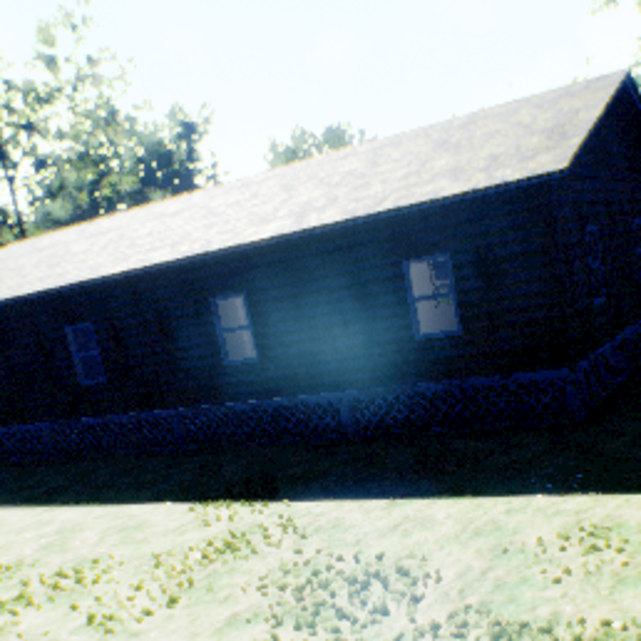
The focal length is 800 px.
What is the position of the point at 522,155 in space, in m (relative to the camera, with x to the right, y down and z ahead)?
(3.65, -2.83, 14.73)

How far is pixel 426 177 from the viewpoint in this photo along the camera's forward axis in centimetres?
1589

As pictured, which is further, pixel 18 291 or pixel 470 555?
pixel 18 291

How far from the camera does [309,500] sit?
12.9m

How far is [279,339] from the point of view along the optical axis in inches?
707

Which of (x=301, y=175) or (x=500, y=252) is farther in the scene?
(x=301, y=175)

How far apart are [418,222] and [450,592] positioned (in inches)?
360

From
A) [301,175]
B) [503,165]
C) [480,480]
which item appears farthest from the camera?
[301,175]

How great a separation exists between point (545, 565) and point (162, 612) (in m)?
4.49

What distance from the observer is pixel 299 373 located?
58.5 ft

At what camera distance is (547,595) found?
7.52 meters

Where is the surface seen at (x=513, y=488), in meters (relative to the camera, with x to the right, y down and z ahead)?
(2.86, 2.51, 11.39)

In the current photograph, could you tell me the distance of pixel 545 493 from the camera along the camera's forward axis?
427 inches

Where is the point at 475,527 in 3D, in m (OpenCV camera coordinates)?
(2.03, 2.72, 9.95)

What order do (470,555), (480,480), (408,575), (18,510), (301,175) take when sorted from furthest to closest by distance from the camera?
(301,175)
(18,510)
(480,480)
(470,555)
(408,575)

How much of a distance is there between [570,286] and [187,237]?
29.2 ft

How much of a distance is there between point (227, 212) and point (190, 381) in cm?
422

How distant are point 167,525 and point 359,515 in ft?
11.6

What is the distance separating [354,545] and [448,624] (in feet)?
10.2

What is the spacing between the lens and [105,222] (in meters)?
26.4

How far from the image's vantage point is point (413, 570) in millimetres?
8894

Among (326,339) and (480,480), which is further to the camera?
(326,339)

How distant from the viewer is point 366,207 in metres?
15.4
